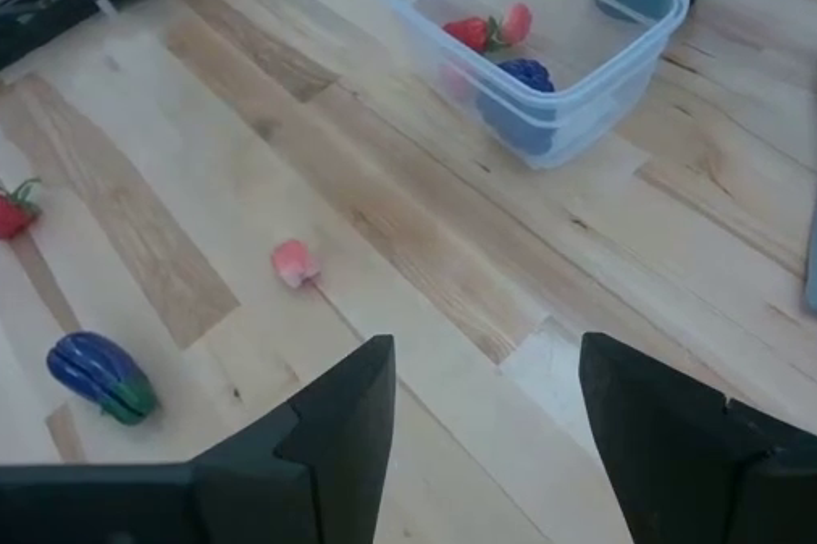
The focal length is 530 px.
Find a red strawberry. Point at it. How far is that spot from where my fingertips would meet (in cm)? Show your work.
Where the fingertips would meet: at (490, 352), depth ≈ 10.9 cm
Red strawberry: at (8, 212), depth ≈ 38.0 cm
Forward = object depth - fingertip depth = 38.0 - 10.9 = 27.1 cm
Right of the fingertips ≈ -32.6 cm
Down from the fingertips ≈ -5.5 cm
Straight-line distance = √(forward² + right² + down²) = √(27.1² + (-32.6)² + (-5.5)²) = 42.7 cm
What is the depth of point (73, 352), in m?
0.30
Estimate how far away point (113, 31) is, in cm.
51.1
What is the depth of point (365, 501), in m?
0.08
